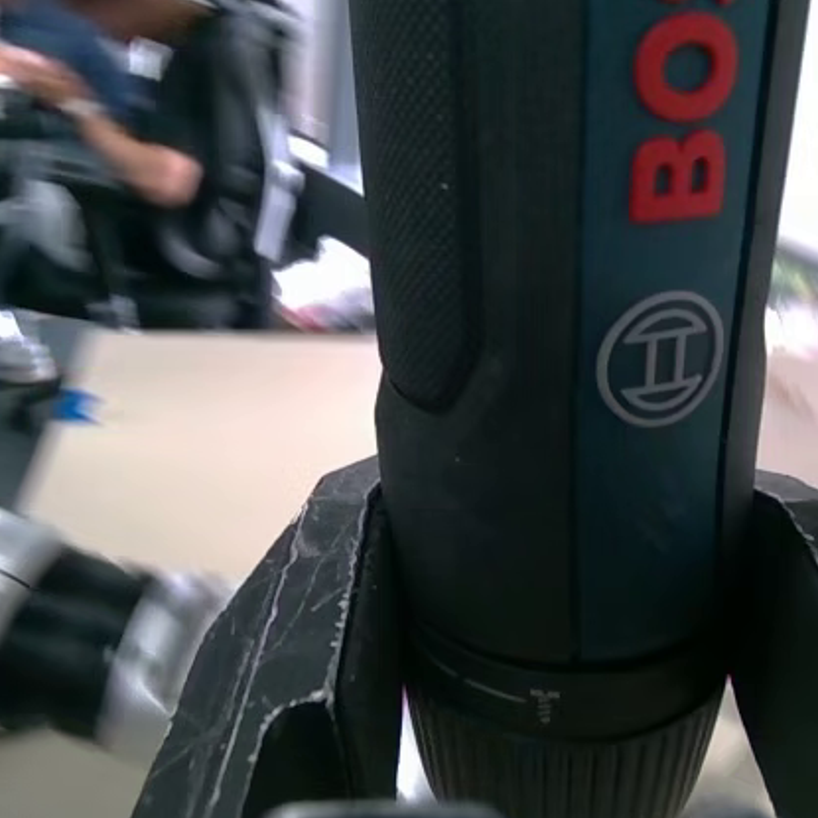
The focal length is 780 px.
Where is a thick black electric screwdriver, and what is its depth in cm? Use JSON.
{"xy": [578, 87], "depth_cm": 5.3}
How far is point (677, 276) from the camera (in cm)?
5.9
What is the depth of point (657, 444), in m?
0.06
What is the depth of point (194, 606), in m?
0.24
